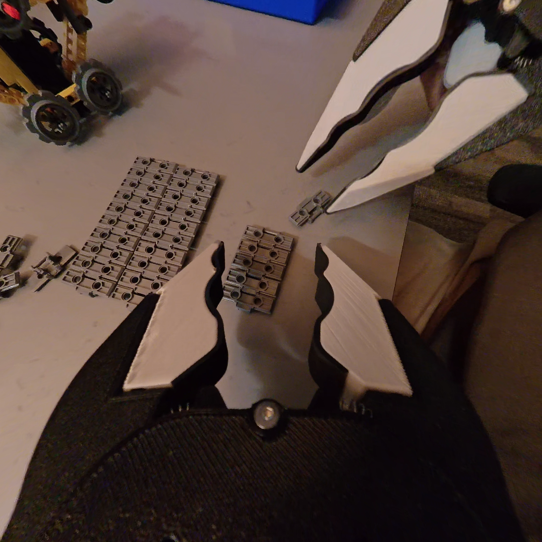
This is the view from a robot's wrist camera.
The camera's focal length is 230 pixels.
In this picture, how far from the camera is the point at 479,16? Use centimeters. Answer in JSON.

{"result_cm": 10.8}

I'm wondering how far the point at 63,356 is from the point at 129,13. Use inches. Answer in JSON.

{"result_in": 15.7}

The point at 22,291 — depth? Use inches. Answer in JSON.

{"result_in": 6.5}

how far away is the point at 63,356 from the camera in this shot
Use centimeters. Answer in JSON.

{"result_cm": 15.0}

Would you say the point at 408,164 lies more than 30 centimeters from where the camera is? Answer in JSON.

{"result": false}

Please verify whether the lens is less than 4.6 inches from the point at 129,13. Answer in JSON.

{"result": false}

